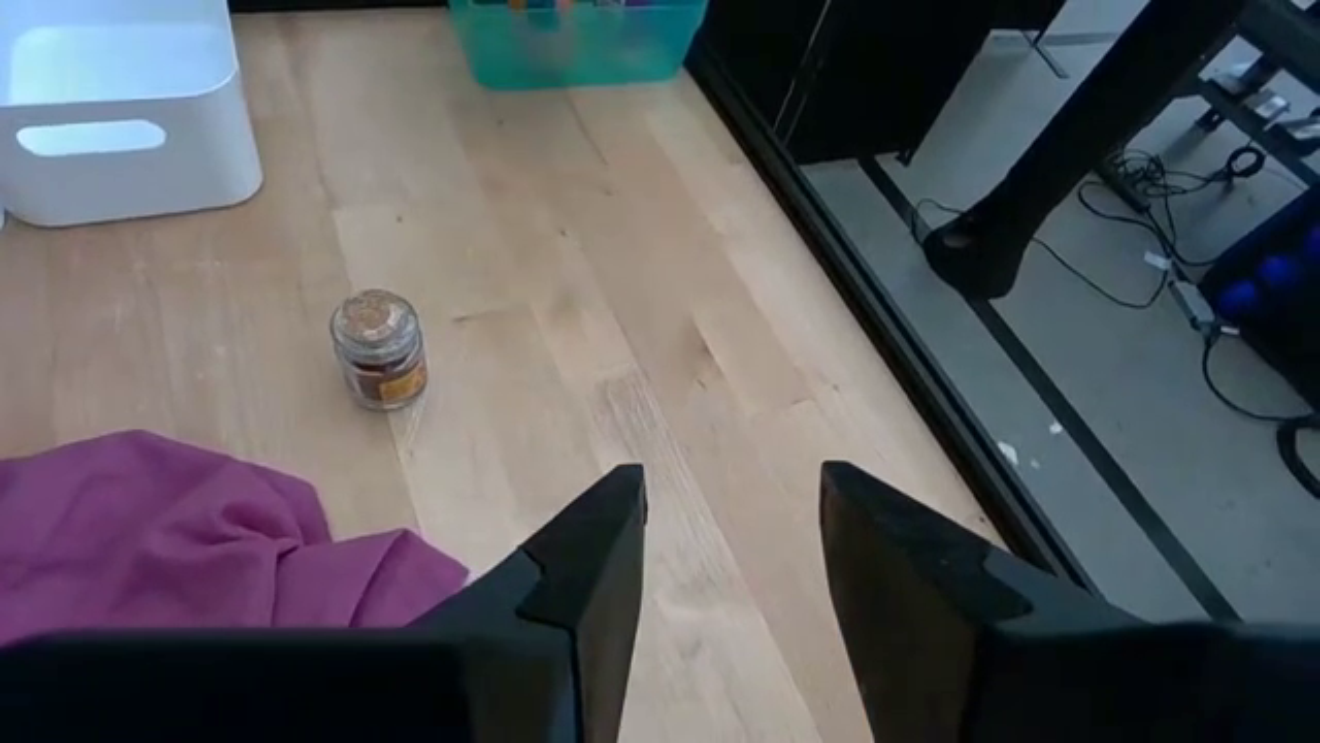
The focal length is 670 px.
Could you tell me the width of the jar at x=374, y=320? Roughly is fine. Roughly 38 mm.
